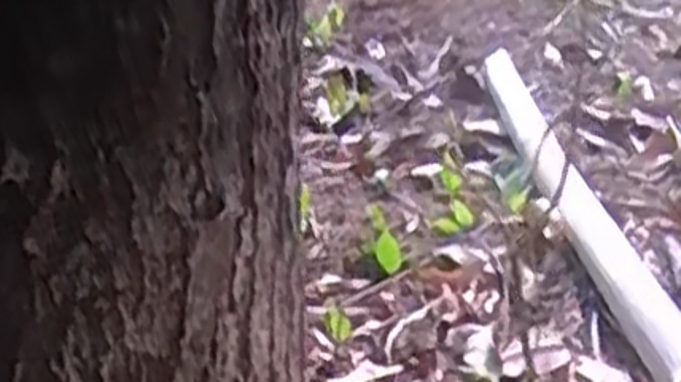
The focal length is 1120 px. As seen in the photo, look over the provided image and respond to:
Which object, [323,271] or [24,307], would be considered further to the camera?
[323,271]

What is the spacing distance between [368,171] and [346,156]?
4.73 inches

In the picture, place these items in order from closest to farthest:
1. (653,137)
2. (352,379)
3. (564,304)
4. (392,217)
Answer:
(352,379) < (564,304) < (392,217) < (653,137)

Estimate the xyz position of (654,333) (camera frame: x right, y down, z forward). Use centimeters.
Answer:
(25.4, 11.5, 89.3)

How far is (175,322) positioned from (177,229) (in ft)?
0.174

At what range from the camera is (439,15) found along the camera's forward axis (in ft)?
5.950

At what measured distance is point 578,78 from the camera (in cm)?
157.7

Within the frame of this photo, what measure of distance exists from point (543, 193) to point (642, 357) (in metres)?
0.303

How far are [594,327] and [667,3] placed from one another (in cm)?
111.3

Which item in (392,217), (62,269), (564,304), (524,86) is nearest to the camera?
(62,269)

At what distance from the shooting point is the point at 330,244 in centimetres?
117.9

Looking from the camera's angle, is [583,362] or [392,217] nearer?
[583,362]

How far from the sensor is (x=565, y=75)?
1.594m

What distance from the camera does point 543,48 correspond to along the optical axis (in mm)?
1708

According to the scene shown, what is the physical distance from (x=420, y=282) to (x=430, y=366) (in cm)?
15.3

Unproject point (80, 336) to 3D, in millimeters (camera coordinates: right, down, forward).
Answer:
(-131, 73, 567)

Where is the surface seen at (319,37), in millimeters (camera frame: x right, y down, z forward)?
(-34, -242, 1783)

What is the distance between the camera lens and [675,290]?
1.015m

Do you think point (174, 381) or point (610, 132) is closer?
point (174, 381)

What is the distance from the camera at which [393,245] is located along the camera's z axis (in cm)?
109.4

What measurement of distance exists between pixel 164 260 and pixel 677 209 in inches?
29.53

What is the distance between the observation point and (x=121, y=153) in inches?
21.13

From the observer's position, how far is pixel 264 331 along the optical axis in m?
0.611
